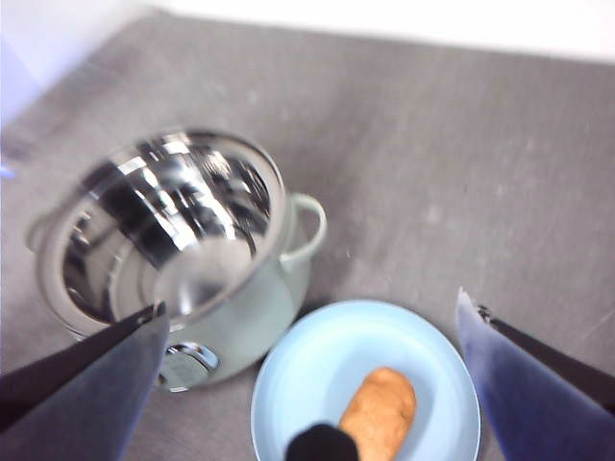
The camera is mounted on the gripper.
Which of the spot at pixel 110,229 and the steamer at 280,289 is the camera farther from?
the spot at pixel 110,229
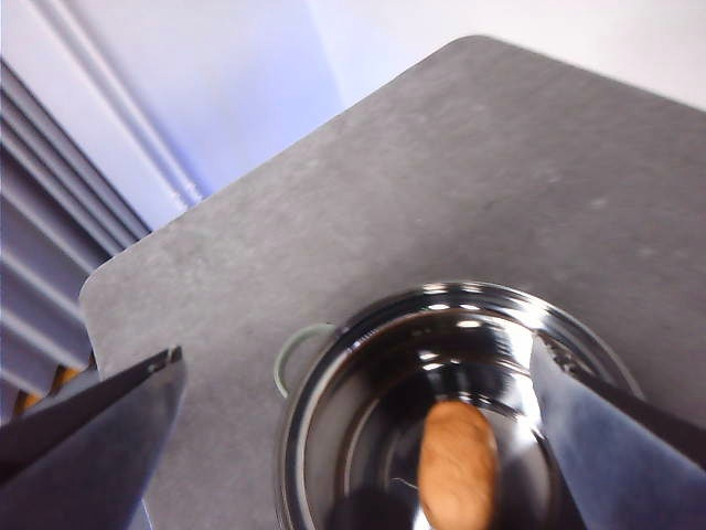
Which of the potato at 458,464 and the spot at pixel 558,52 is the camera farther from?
the spot at pixel 558,52
